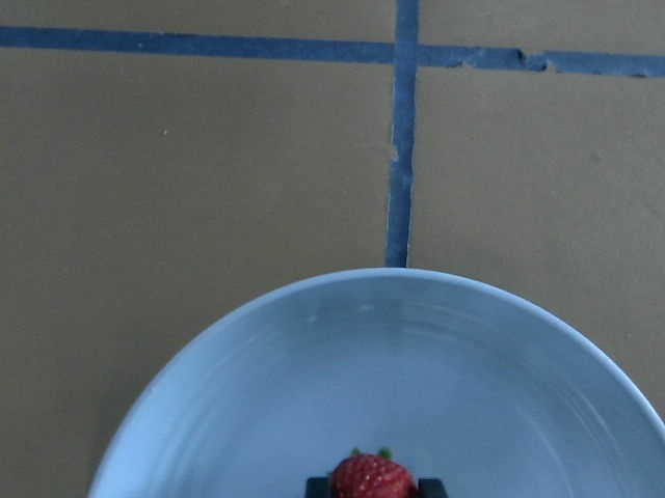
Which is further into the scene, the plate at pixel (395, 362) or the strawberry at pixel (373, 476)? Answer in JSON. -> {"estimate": "plate"}
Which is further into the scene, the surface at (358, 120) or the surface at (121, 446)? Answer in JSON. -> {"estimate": "surface at (358, 120)"}
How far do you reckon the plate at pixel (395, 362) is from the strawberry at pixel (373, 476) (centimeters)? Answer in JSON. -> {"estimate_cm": 4.9}
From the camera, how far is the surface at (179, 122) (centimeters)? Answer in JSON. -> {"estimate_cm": 20.0}
